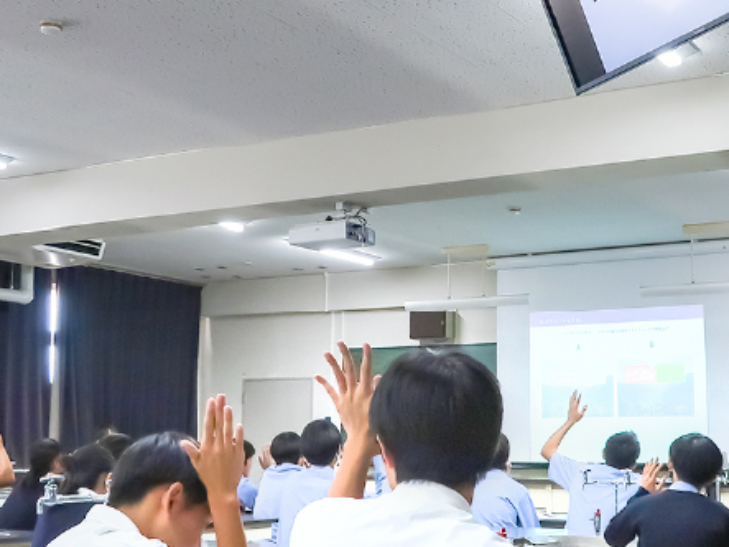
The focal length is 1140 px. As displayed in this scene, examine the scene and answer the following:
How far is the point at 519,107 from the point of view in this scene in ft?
18.6

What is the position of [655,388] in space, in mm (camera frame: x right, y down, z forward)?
(2344, 926, 9316)

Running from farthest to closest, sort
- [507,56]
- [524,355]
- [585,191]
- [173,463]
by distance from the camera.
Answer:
1. [524,355]
2. [585,191]
3. [507,56]
4. [173,463]

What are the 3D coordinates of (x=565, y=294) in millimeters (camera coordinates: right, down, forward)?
(1709, 179, 9839)

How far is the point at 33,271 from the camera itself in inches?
396

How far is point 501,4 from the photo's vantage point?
438 centimetres

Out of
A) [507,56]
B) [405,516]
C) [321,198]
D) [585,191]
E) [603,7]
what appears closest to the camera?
[405,516]

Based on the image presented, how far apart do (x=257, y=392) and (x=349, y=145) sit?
20.0 ft

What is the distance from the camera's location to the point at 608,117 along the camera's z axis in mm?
5456

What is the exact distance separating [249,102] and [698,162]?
213cm

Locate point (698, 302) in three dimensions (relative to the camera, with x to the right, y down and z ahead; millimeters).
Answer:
(2672, 235, 9306)

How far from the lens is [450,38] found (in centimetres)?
474

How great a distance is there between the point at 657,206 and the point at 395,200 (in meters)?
2.77

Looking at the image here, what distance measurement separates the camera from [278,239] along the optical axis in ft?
30.7

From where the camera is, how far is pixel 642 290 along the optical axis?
9359 mm

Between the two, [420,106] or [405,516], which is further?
[420,106]

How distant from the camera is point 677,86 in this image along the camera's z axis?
17.5 ft

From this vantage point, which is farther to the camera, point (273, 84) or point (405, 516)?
point (273, 84)

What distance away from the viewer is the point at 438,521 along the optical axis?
1419 mm

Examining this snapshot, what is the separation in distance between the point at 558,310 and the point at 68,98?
18.0ft

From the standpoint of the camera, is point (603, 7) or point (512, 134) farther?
point (512, 134)

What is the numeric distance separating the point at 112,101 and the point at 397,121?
145 centimetres

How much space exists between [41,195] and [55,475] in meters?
2.11
